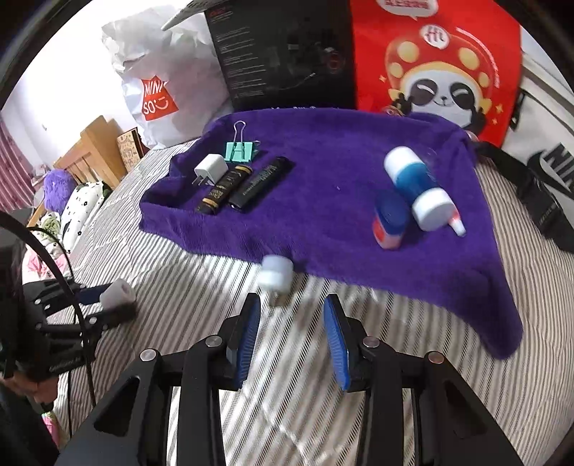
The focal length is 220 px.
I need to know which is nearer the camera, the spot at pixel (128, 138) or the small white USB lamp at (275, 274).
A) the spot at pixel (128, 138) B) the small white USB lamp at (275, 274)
B)

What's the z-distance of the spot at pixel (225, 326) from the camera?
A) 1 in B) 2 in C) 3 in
C)

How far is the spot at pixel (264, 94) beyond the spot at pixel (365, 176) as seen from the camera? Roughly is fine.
3 in.

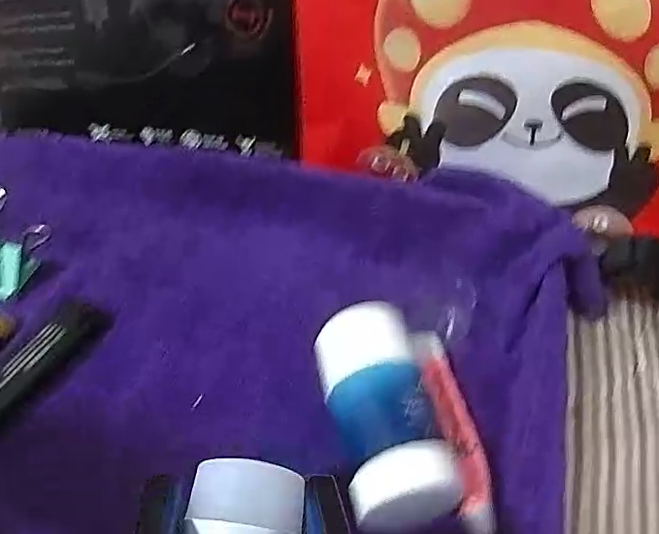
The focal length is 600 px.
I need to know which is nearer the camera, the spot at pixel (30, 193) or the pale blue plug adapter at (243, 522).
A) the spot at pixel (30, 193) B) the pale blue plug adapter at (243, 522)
B)

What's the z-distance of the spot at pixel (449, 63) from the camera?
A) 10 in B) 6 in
A)

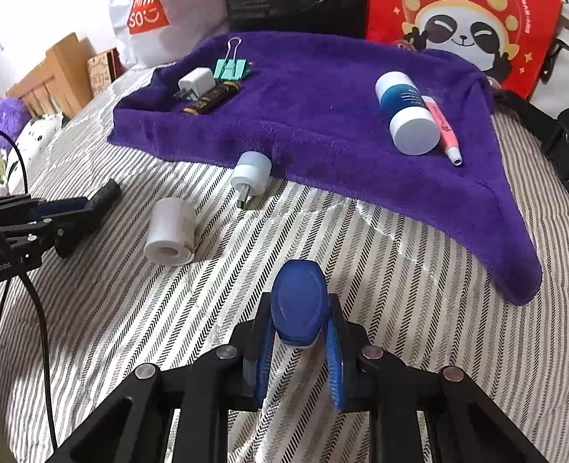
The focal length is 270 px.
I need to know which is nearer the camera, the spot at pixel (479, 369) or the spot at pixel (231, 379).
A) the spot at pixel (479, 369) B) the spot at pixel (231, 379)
B)

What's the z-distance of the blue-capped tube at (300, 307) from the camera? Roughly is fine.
4 in.

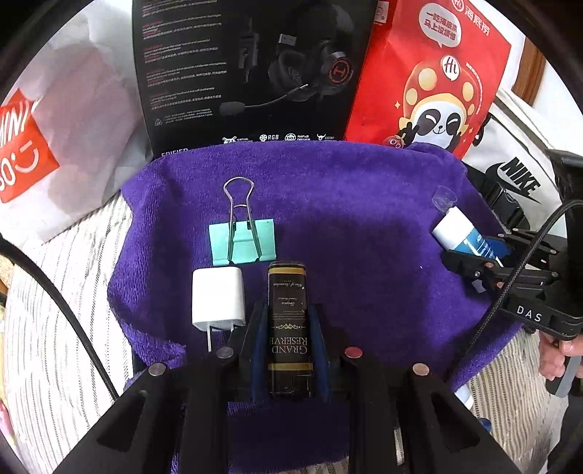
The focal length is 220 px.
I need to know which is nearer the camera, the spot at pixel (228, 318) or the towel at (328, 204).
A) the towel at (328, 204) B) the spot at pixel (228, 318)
B)

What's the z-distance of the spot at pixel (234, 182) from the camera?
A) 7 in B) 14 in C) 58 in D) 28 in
A)

